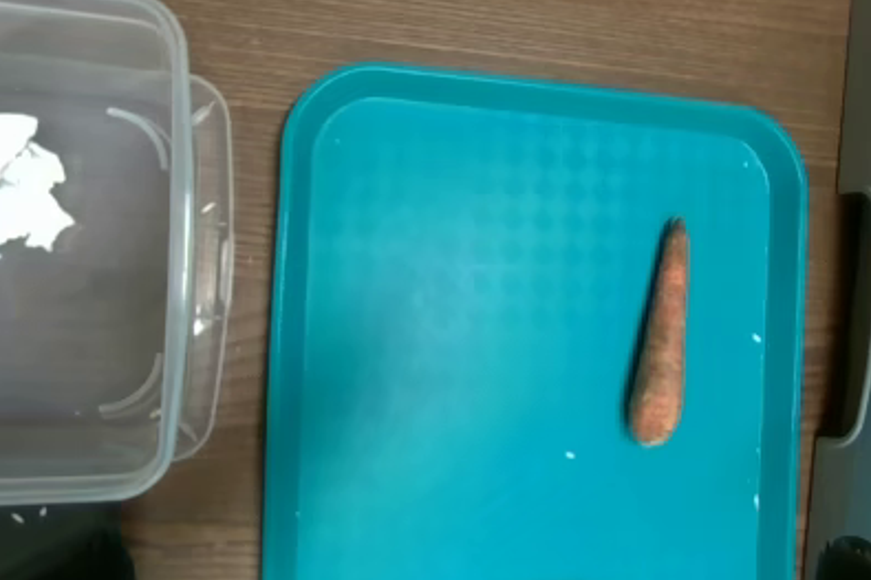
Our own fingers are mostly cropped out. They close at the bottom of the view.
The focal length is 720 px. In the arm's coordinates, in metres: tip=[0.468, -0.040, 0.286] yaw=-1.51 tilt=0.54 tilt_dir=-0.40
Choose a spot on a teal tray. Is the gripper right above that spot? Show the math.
Teal tray: at (521, 563)
Where the gripper would land: (330, 387)
Error right in the image: about 0.105 m
Error up in the image: about -0.099 m
Image right, in the arm's axes = (cos(yaw), sin(yaw)) = (cos(-1.51), sin(-1.51)) = (0.061, -0.998)
Image up, in the arm's axes = (-sin(yaw), cos(yaw)) = (0.998, 0.061)
Move = error right * image right + error up * image up = 0.105 * (0.061, -0.998) + (-0.099) * (0.998, 0.061) = (-0.092, -0.111) m
Target = tip + move = (0.468, -0.040) + (-0.092, -0.111) = (0.376, -0.151) m
Length of the move = sqrt((-0.092)^2 + (-0.111)^2) = 0.144 m
Lined up (within 0.02 m)? 0.144 >= 0.02, so no
